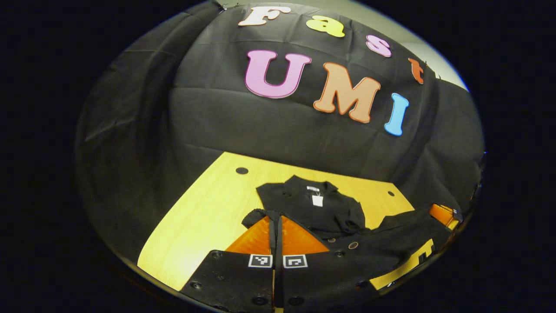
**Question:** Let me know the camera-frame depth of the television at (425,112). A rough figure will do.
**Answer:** I don't see any television in this image.

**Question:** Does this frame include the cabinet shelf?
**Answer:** no

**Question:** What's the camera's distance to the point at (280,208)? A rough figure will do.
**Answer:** Its depth is about 373 mm.

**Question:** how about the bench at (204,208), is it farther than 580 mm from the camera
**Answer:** no

